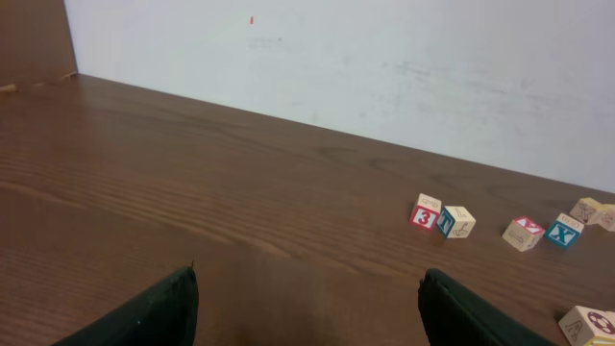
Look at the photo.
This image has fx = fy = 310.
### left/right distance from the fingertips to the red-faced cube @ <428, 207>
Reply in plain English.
It comes to 14.8 cm to the right.

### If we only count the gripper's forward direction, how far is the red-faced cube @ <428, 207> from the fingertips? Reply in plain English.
Around 26.2 cm forward.

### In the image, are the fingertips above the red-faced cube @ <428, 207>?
No.

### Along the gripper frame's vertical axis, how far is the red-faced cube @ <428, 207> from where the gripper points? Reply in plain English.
Shift 13.7 cm down.

